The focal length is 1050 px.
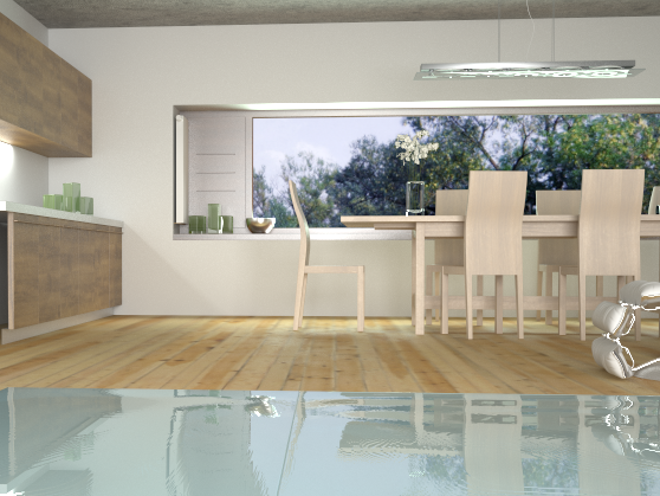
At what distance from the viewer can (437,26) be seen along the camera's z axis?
8.86 meters

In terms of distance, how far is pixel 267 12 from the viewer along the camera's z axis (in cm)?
843

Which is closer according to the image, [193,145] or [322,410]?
[322,410]

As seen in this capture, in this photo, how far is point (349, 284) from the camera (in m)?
8.85

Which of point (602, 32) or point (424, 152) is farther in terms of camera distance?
point (602, 32)

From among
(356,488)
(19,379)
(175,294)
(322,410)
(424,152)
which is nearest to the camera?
(356,488)

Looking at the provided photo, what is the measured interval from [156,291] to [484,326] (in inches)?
111

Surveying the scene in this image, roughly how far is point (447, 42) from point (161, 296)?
319 centimetres

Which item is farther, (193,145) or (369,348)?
(193,145)

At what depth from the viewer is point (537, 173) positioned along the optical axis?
9279mm

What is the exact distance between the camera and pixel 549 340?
6412 millimetres

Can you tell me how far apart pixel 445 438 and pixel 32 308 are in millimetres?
3849

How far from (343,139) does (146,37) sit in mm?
1919

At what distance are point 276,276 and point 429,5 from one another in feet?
8.21

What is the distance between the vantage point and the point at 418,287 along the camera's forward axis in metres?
6.79

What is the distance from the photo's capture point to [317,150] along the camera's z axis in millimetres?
9280

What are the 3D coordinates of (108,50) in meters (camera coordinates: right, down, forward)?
(-1.89, -1.69, 8.86)

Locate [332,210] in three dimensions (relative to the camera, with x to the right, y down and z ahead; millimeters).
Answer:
(21, -331, 9275)

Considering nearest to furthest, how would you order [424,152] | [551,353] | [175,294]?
[551,353], [424,152], [175,294]

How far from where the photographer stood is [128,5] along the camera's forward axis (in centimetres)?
809

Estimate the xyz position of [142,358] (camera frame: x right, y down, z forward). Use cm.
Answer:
(-92, 54, 507)

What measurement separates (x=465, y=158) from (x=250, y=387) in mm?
5672

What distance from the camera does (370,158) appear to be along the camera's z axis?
30.4 ft
